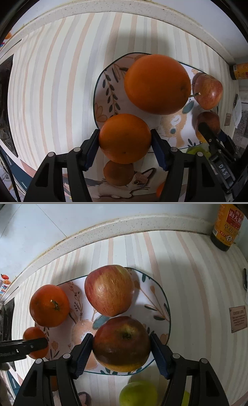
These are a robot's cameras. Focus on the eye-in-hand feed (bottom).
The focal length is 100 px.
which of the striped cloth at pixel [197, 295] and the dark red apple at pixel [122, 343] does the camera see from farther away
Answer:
striped cloth
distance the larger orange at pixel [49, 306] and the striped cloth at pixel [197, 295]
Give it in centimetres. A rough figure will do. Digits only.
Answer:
24
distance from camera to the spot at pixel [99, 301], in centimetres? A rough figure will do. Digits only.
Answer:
11
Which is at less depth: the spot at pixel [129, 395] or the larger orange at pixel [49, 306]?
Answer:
spot at pixel [129, 395]
